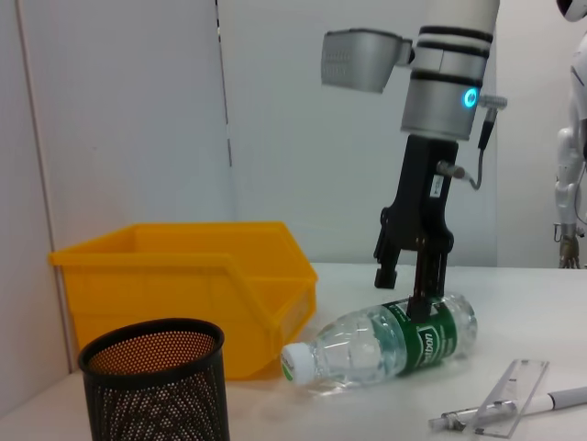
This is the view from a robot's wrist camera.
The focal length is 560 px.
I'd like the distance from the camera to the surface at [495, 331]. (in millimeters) It's roughly 568 millimeters from the lens.
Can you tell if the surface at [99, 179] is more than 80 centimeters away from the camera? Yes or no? no
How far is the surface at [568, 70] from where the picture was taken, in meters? The camera is 2.15 meters from the surface at [568, 70].
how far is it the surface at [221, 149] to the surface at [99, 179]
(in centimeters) About 30 centimeters apart.
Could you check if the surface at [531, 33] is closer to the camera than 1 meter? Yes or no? no
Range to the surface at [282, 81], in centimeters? Looks like 84 centimeters.
